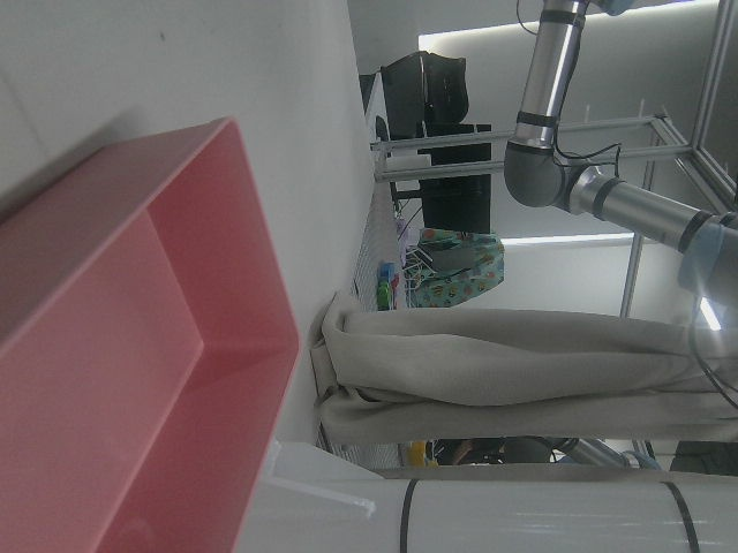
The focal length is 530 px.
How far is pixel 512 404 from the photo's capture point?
0.89m

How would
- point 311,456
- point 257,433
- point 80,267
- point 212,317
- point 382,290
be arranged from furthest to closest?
point 382,290 > point 311,456 > point 212,317 > point 257,433 > point 80,267

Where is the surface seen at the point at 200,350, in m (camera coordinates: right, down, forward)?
(-0.172, 0.077, 0.532)

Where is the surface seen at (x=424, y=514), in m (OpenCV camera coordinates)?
(0.053, 0.239, 0.530)

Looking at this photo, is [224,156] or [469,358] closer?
[224,156]

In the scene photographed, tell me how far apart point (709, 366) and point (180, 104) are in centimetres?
88.7

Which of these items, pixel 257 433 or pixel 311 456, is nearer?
pixel 257 433

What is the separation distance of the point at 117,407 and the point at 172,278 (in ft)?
0.43

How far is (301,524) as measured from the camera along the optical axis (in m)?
0.54

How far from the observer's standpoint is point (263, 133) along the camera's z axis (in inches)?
29.17

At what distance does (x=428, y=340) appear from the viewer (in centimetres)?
88.3

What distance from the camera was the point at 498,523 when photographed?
514 millimetres

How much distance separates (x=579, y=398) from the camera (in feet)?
2.93

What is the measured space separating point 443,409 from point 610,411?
0.27 m

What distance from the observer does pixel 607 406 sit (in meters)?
0.87

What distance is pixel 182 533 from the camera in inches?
14.83

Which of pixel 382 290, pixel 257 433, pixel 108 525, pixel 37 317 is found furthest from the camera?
pixel 382 290

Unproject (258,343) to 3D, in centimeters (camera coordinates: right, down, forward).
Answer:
(-11.3, 7.0, 53.3)

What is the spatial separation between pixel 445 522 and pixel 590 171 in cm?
83.5

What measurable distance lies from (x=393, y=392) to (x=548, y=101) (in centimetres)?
62.5

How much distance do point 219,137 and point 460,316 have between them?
0.63 m

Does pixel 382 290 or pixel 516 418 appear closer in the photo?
pixel 516 418

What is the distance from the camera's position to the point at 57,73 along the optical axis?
36.3cm
